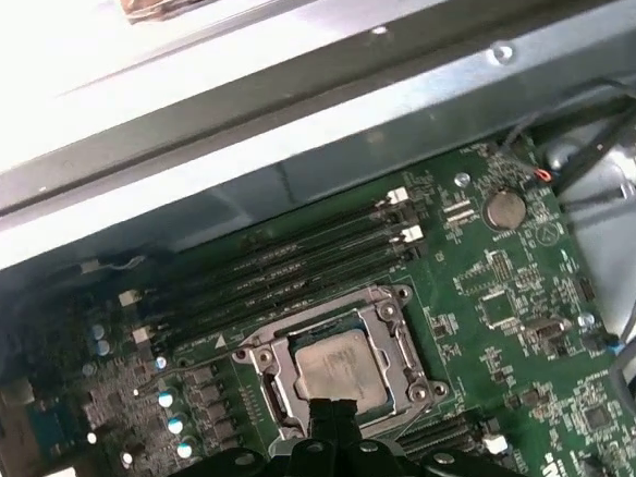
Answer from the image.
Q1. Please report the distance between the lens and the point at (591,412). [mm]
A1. ~232 mm

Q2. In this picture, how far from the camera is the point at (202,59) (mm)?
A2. ~264 mm

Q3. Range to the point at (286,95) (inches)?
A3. ~3.4 in

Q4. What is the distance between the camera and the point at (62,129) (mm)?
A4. ~261 mm

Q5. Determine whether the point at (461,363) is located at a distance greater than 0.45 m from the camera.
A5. no

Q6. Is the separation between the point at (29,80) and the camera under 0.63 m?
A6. yes

